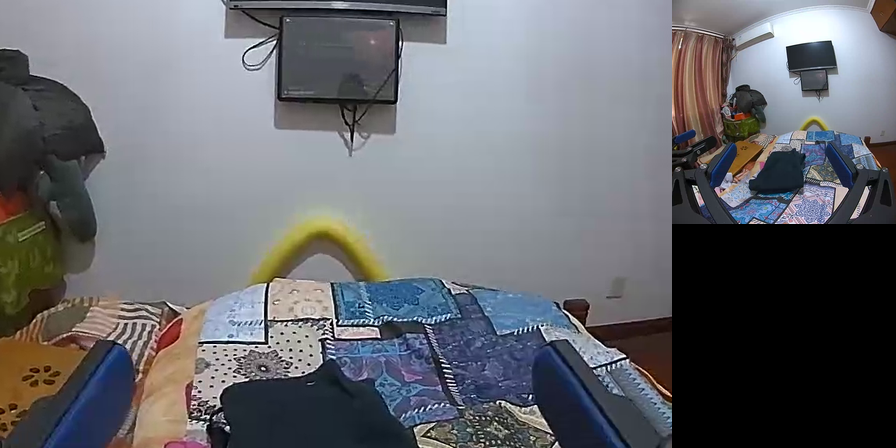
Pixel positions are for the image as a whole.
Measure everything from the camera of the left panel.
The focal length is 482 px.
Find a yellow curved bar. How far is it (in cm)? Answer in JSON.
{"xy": [317, 227], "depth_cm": 168.8}
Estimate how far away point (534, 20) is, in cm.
157.1
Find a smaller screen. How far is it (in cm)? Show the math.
Location: (338, 61)
Edges: (279, 57), (396, 62)
Size in pixels = sqrt((396 - 279)^2 + (62 - 57)^2) = 117 px
Physical size ≈ 38.6 cm
Distance from the camera = focal length * physical size / size in pixels = 482 * 38.6 / 117 = 159.0 cm
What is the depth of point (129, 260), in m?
1.717
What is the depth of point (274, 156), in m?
1.652
